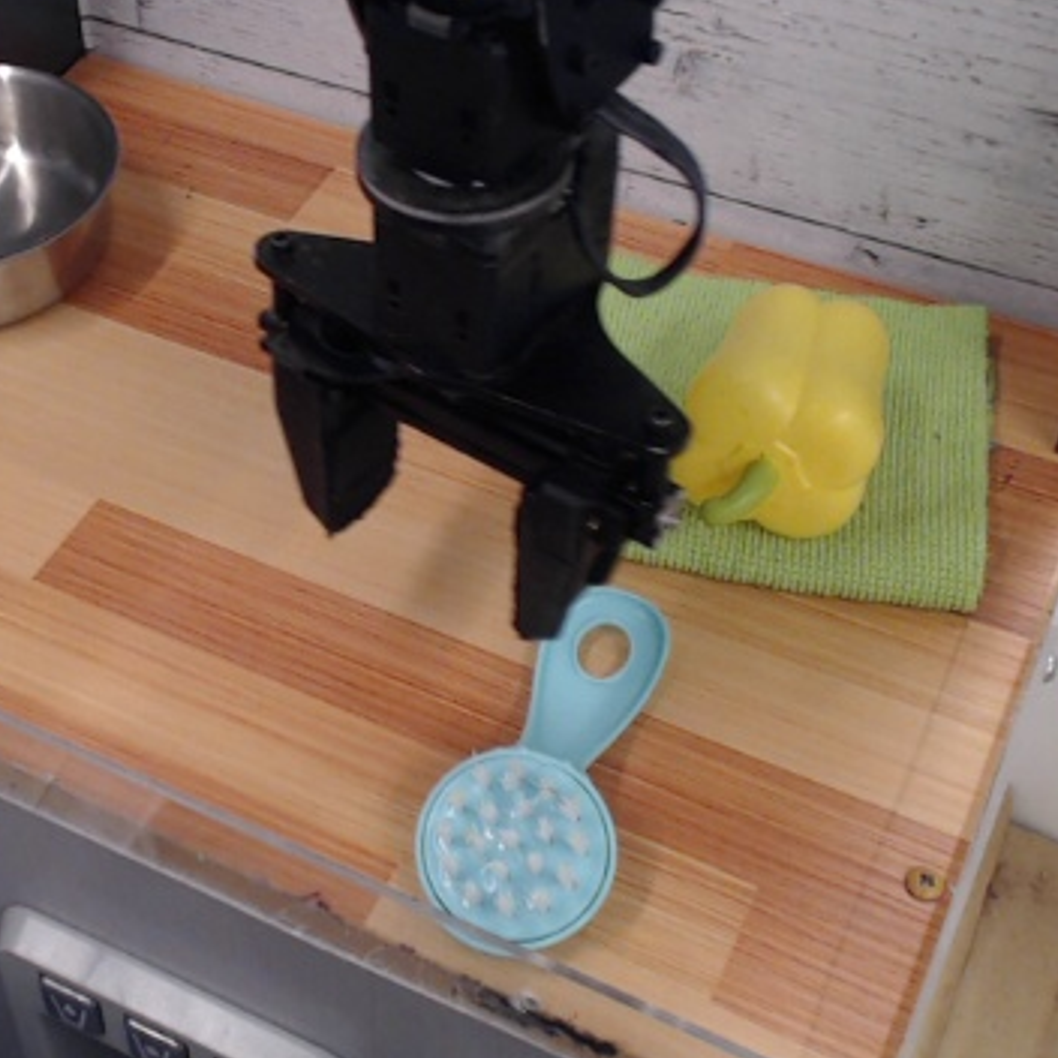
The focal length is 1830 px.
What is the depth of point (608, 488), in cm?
35.9
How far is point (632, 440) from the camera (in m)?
0.34
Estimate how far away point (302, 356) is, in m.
0.39
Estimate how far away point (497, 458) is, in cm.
37.7
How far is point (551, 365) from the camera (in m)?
0.36
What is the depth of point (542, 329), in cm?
36.6
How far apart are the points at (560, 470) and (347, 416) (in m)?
0.06
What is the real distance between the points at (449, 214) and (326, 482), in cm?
10.0
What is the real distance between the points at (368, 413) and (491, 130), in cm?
10.7
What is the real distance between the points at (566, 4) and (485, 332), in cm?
7.1
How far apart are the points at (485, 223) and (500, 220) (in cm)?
0.3
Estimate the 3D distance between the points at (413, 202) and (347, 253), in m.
0.06
